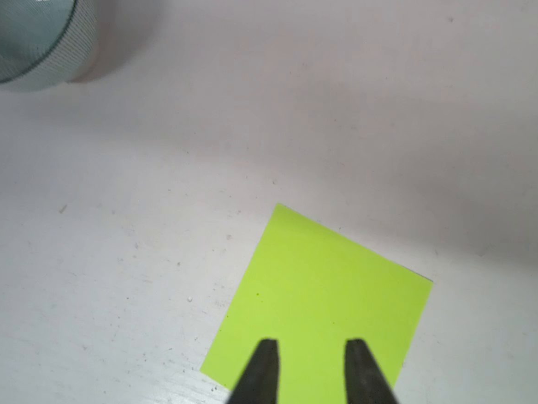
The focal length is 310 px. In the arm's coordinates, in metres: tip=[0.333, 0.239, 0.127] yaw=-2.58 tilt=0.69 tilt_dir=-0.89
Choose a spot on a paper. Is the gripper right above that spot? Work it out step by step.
Paper: at (321, 302)
Where the gripper would land: (327, 299)
Error right in the picture ≈ -0.005 m
Error up in the picture ≈ -0.002 m
Picture right, in the arm's axes = (cos(yaw), sin(yaw)) = (cos(-2.58), sin(-2.58)) = (-0.846, -0.533)
Picture up, in the arm's axes = (-sin(yaw), cos(yaw)) = (0.533, -0.846)
Move = error right · picture right + error up · picture up = -0.005 · (-0.846, -0.533) + (-0.002) · (0.533, -0.846) = (0.003, 0.004) m
New position = tip + move = (0.333, 0.239) + (0.003, 0.004) = (0.336, 0.243) m
Length of the move = √(0.003² + 0.004²) = 0.005 m
Lined up (within 0.02 m)? 0.005 < 0.02, so yes
